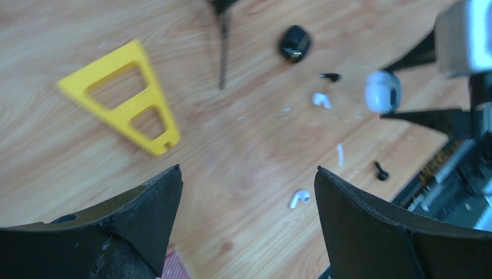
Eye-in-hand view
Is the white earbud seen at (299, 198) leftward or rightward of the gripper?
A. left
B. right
B
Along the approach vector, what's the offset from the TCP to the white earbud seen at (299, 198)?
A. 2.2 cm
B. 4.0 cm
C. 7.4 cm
C
